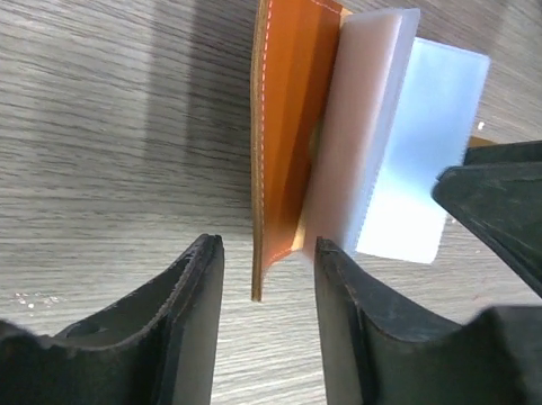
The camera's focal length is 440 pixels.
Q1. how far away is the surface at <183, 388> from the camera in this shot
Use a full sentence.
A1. The surface at <183, 388> is at a depth of 8.6 cm.

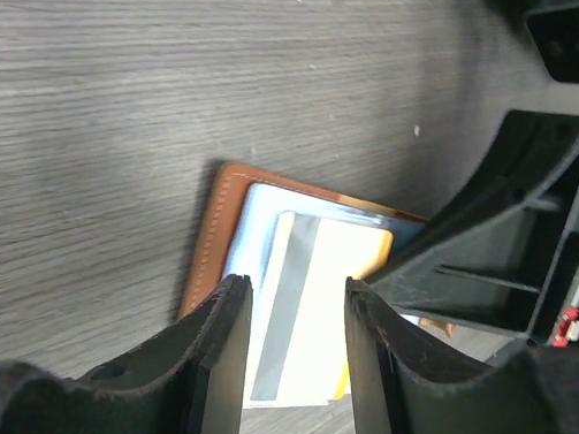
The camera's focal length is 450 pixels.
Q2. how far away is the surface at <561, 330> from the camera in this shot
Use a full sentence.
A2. The surface at <561, 330> is at a depth of 19.5 cm.

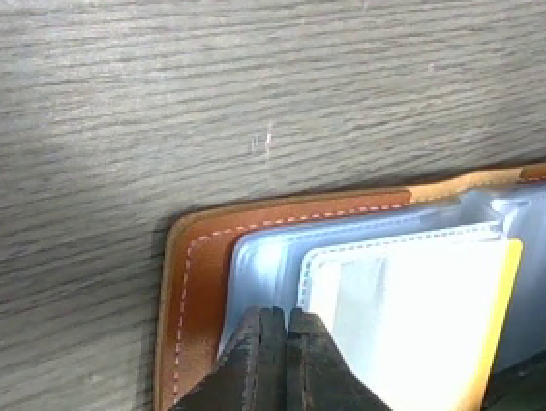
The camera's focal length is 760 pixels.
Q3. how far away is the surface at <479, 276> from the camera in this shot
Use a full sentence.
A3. The surface at <479, 276> is at a depth of 17.1 cm.

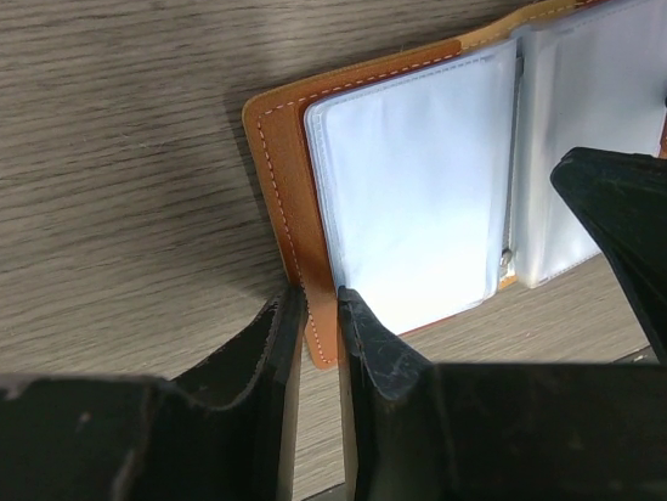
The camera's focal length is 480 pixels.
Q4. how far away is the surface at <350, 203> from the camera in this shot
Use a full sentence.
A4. The surface at <350, 203> is at a depth of 13.2 cm.

